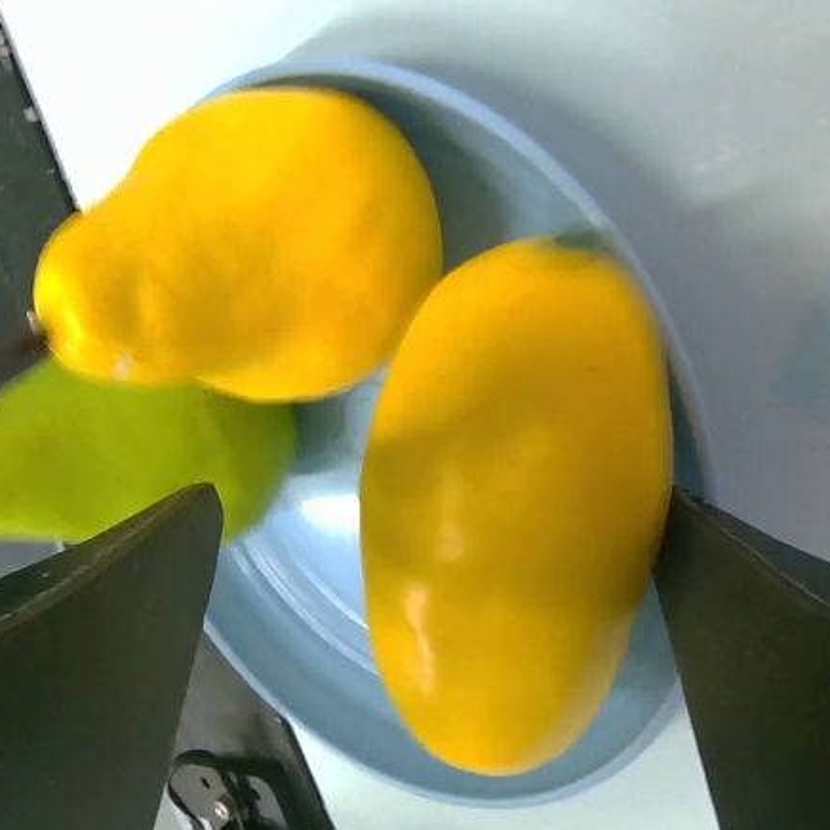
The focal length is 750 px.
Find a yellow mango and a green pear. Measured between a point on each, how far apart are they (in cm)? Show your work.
Yellow mango: pixel (516, 507), depth: about 12.4 cm
Green pear: pixel (107, 459), depth: about 18.0 cm
Gap in the image plane: about 9.4 cm
Depth gap = 18.0 - 12.4 = 5.6 cm
Straight-line distance = sqrt(gap in the image plane^2 + depth gap^2) = sqrt(9.4^2 + 5.6^2) = 10.9 cm
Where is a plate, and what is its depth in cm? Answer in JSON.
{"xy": [297, 659], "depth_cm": 25.2}
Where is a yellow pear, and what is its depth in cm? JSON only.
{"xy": [250, 240], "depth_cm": 13.4}
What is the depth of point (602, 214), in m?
0.153
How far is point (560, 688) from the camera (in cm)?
13.4
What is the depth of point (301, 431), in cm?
23.2
